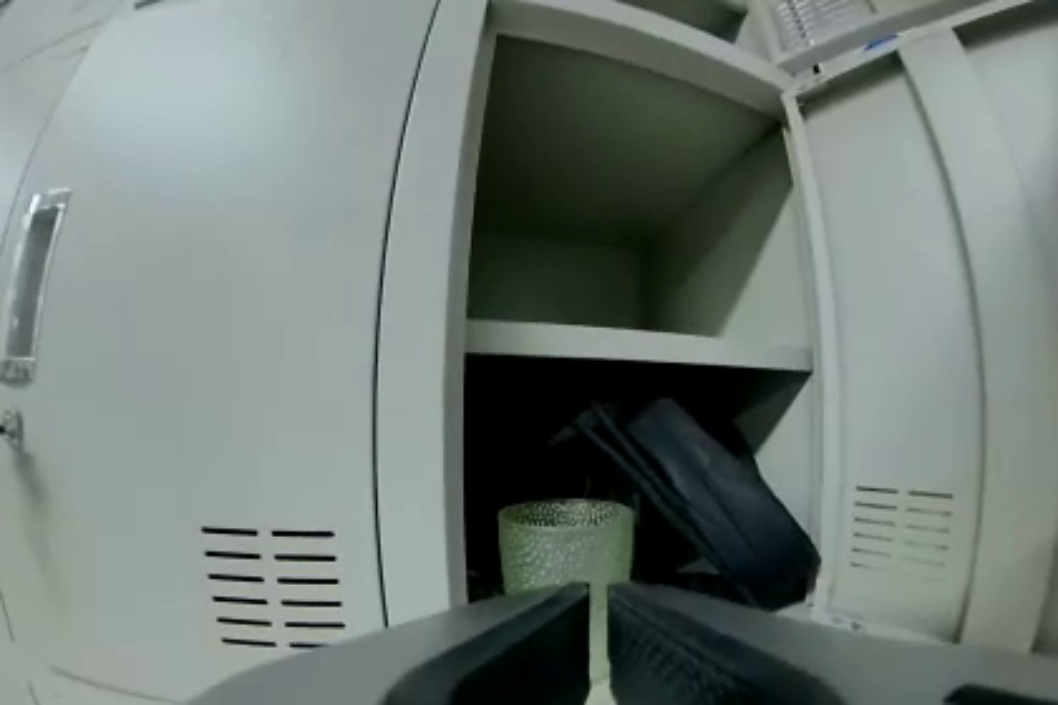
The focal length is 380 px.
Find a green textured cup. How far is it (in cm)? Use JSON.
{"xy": [555, 545], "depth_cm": 17.8}
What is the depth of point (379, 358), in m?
0.15
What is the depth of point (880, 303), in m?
0.22
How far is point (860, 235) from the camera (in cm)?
22.4
